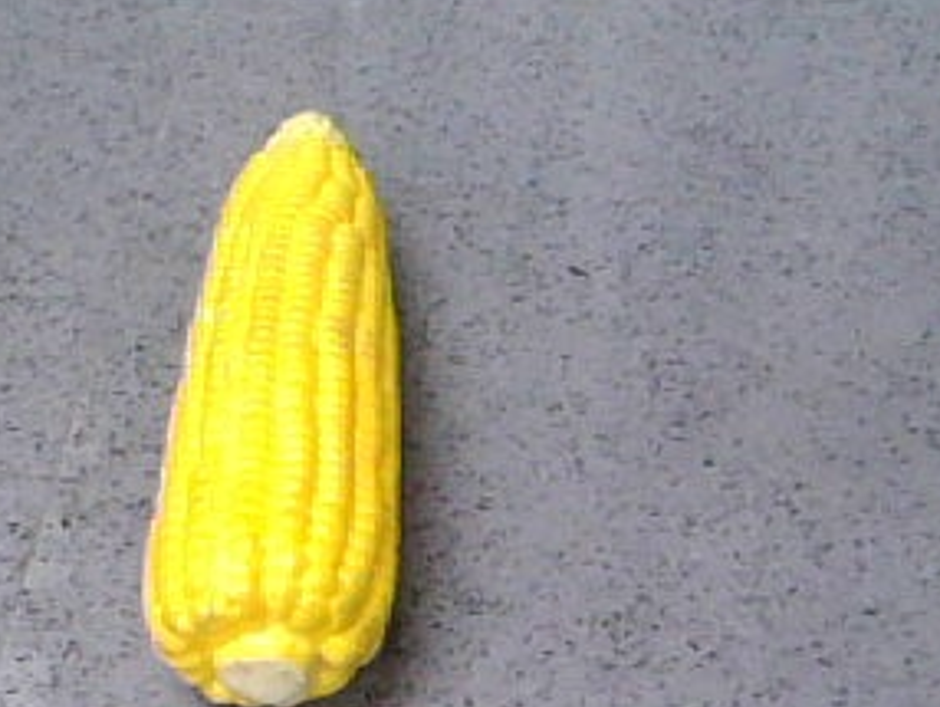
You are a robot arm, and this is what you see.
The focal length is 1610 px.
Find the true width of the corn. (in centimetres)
4.9 centimeters

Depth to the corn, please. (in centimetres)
31.1 centimeters

